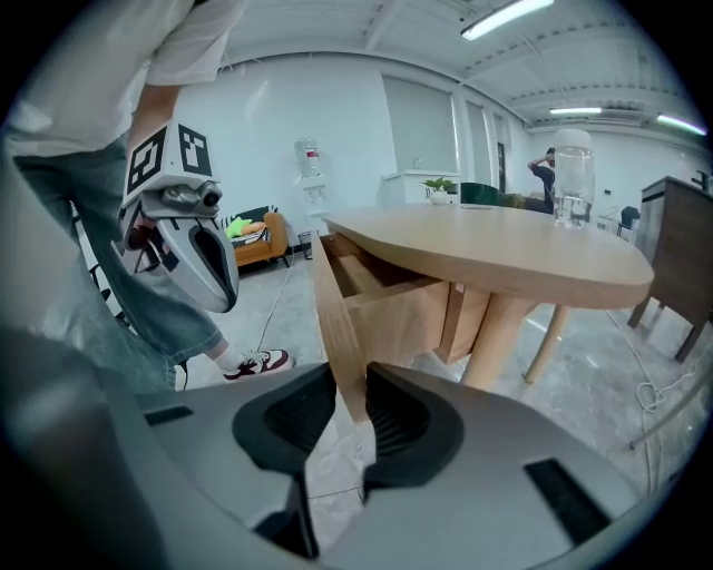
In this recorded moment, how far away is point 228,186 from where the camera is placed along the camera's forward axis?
60.37 inches

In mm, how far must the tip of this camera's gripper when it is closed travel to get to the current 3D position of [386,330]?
36

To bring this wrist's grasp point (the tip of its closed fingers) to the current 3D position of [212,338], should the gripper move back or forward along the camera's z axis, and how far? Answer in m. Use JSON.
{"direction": "forward", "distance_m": 0.275}

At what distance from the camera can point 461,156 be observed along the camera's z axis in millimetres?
2313

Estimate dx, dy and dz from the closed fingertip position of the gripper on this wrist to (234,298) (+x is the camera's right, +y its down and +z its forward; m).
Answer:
(-0.119, -0.034, 0.045)

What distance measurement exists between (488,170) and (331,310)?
4.408 metres

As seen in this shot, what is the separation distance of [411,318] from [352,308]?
47 millimetres

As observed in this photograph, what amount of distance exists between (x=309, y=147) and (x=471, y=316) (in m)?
2.047

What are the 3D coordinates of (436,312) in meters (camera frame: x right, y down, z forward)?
(0.064, 0.026, 0.127)

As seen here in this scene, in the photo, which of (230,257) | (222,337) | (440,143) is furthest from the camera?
(440,143)

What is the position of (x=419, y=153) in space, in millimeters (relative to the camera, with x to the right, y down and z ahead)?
(957, -1953, 2120)

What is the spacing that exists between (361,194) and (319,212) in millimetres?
676

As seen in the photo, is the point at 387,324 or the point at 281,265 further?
the point at 281,265

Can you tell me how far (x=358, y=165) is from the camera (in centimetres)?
188.4

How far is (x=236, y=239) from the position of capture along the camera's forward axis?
1344mm

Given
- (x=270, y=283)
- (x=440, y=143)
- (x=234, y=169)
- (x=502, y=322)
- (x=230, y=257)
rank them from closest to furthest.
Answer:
1. (x=502, y=322)
2. (x=230, y=257)
3. (x=270, y=283)
4. (x=234, y=169)
5. (x=440, y=143)

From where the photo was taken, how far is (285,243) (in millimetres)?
1713

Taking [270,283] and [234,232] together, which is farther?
[234,232]

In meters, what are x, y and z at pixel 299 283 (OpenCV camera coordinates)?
(-0.417, 0.019, 1.180)

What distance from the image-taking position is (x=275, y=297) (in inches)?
40.38

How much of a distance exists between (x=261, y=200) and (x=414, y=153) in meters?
2.258

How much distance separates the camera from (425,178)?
1734 mm

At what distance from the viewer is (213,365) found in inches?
21.17

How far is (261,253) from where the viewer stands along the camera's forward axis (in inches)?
53.76

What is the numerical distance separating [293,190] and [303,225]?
43.4 centimetres

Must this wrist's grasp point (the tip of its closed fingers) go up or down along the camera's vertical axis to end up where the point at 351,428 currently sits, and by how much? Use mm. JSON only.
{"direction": "down", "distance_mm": 319}

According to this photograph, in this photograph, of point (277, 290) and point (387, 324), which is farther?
point (277, 290)
